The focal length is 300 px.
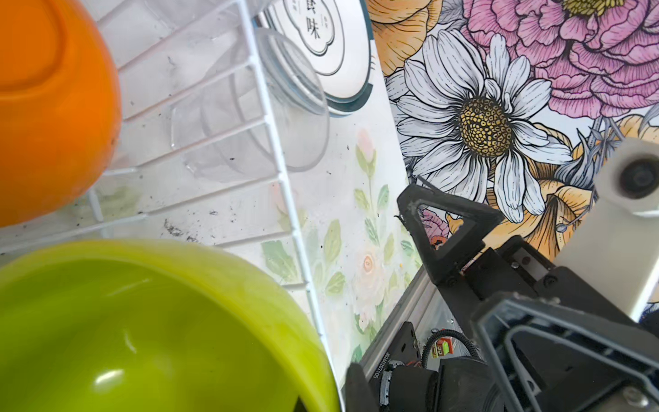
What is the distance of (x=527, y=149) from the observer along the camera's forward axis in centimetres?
50.6

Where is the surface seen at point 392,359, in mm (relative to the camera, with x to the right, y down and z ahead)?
(85, 192, 405)

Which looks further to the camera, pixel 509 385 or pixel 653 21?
pixel 653 21

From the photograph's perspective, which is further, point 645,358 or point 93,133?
point 93,133

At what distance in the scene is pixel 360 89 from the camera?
36.5 cm

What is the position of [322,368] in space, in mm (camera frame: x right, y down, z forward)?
(-2, 37, 75)

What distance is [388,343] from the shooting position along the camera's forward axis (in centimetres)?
41.0

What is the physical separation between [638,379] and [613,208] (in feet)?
0.299

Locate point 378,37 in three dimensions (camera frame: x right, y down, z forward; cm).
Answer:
(9.5, -30.2, 58.9)

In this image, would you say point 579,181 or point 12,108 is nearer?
point 12,108

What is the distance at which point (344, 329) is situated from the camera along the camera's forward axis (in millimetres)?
353

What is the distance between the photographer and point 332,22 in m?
0.354

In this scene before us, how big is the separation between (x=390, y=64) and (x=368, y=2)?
0.114 metres

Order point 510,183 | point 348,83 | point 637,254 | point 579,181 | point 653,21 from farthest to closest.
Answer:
point 510,183, point 579,181, point 653,21, point 348,83, point 637,254

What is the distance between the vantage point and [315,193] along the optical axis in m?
0.343

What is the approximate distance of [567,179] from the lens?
0.488m

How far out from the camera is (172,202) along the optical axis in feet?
0.713

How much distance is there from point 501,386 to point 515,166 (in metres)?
0.497

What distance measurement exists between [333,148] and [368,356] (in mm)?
248

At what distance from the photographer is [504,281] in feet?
0.655

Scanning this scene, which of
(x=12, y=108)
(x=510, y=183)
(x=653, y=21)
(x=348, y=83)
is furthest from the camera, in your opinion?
(x=510, y=183)

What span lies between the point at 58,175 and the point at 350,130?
33.4 centimetres

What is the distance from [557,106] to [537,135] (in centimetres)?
4.7
